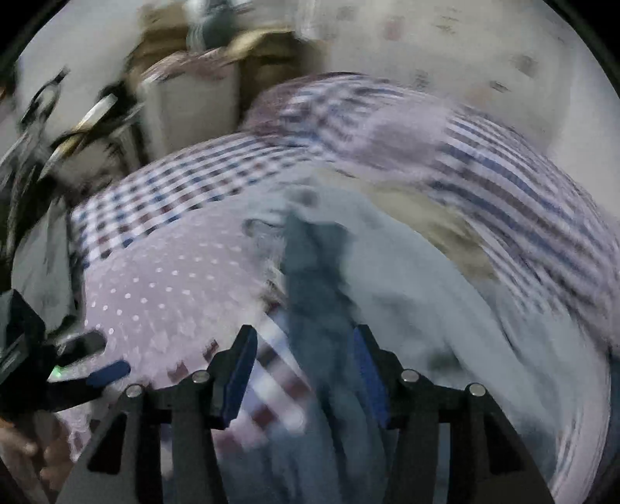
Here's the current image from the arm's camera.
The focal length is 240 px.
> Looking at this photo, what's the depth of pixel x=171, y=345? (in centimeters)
23.6 cm
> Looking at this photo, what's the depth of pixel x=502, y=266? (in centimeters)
37.2 cm
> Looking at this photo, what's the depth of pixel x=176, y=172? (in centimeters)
48.4 cm
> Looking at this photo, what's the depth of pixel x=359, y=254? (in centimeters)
27.7 cm
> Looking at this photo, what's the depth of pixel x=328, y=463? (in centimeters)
16.5 cm
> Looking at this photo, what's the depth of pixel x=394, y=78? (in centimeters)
73.5 cm
